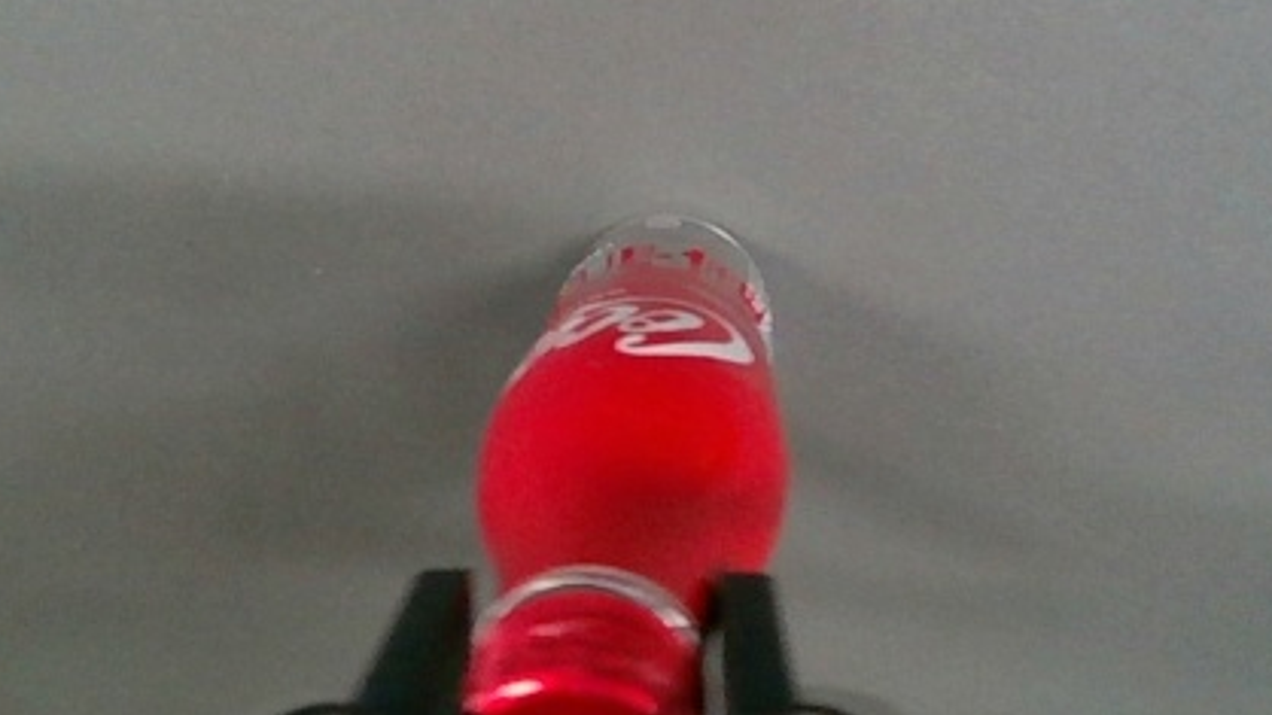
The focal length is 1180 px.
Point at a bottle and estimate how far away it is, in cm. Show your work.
Position in the image: (637, 454)
Edges: (486, 540), (768, 558)
Apparent size = sqrt((768 - 486)^2 + (558 - 540)^2) = 283 px
Real size ≈ 4.0 cm
Depth = focal length * real size / apparent size = 1180 * 4.0 / 283 = 16.7 cm
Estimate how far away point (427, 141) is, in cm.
29.1
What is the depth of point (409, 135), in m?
0.291
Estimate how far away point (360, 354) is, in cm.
30.3
